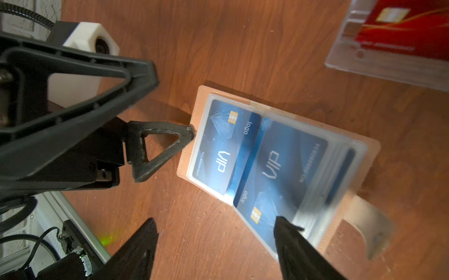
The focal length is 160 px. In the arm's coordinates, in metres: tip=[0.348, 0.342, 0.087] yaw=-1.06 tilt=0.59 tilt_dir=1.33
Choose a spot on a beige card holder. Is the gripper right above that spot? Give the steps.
Beige card holder: at (360, 214)
Spot straight below the gripper: (242, 194)
Error right in the image ≈ 0.090 m
Error up in the image ≈ -0.008 m
Image right, in the arm's axes = (cos(yaw), sin(yaw)) = (cos(-1.06), sin(-1.06)) = (0.489, -0.872)
Image up, in the arm's axes = (-sin(yaw), cos(yaw)) = (0.872, 0.489)
Move = error right * image right + error up * image up = 0.090 * (0.489, -0.872) + (-0.008) * (0.872, 0.489) = (0.037, -0.082) m
Target = tip + move = (0.348, 0.342) + (0.037, -0.082) = (0.385, 0.260) m
Length of the move = sqrt(0.037^2 + (-0.082)^2) = 0.090 m
Lined up (within 0.02 m)? 0.090 >= 0.02, so no
